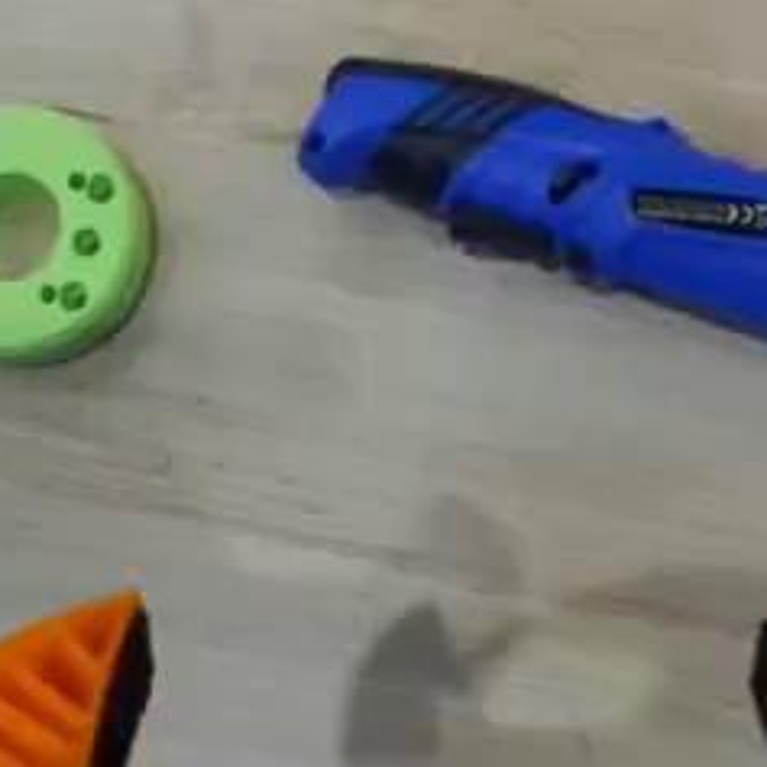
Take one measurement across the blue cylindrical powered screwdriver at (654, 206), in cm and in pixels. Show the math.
Actual size ≈ 5.0 cm
Opposite edges: (630, 290), (676, 131)
Apparent size = √((676 − 630)² + (290 − 131)²) = 166 px
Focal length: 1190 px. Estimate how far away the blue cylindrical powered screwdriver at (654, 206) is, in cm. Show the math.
Depth = focal length × actual size ÷ apparent size = 1190 × 5.0 ÷ 166 = 35.8 cm
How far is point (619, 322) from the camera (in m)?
0.40
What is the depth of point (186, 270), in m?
0.42
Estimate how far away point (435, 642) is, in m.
0.40
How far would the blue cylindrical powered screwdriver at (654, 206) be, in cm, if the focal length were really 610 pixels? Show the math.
Depth = focal length × actual size ÷ apparent size = 610 × 5.0 ÷ 166 = 18.4 cm
